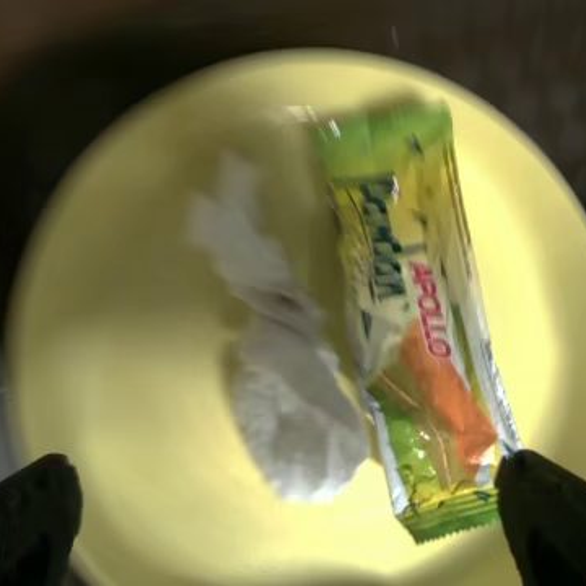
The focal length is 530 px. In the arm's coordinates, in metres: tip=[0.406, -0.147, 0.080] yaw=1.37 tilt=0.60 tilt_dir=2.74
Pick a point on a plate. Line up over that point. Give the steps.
Plate: at (127, 319)
Spot straight below the gripper: (251, 432)
Offset right in the image ≈ -0.040 m
Offset up in the image ≈ 0.035 m
Image right, in the arm's axes = (cos(yaw), sin(yaw)) = (cos(1.37), sin(1.37)) = (0.199, 0.980)
Image up, in the arm's axes = (-sin(yaw), cos(yaw)) = (-0.980, 0.199)
Move = offset right * image right + offset up * image up = -0.040 * (0.199, 0.980) + 0.035 * (-0.980, 0.199) = (-0.042, -0.032) m
New position = tip + move = (0.406, -0.147) + (-0.042, -0.032) = (0.364, -0.179) m
Distance to move = sqrt((-0.042)^2 + (-0.032)^2) = 0.053 m
Lined up before moving (within 0.02 m)? 0.053 >= 0.02, so no
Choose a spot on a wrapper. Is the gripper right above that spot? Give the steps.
Wrapper: at (438, 406)
Spot straight below the gripper: (251, 432)
Offset right in the image ≈ 0.060 m
Offset up in the image ≈ 0.008 m
Image right, in the arm's axes = (cos(yaw), sin(yaw)) = (cos(1.37), sin(1.37)) = (0.199, 0.980)
Image up, in the arm's axes = (-sin(yaw), cos(yaw)) = (-0.980, 0.199)
Move = offset right * image right + offset up * image up = 0.060 * (0.199, 0.980) + 0.008 * (-0.980, 0.199) = (0.004, 0.060) m
New position = tip + move = (0.406, -0.147) + (0.004, 0.060) = (0.410, -0.087) m
Distance to move = sqrt(0.004^2 + 0.060^2) = 0.060 m
Lined up (within 0.02 m)? 0.060 >= 0.02, so no
